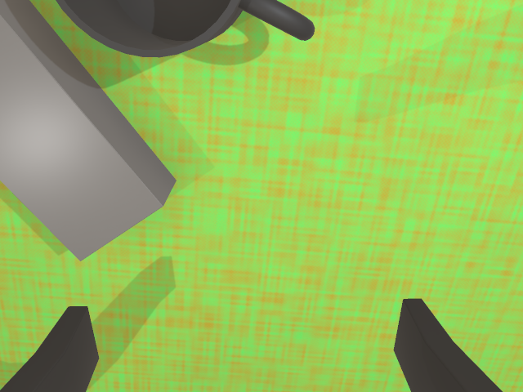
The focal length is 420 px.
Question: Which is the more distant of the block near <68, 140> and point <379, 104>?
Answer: point <379, 104>

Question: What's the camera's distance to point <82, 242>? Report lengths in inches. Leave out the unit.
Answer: 9.9

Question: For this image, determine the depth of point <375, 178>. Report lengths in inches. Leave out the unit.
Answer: 11.1

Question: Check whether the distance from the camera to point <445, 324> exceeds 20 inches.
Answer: nope

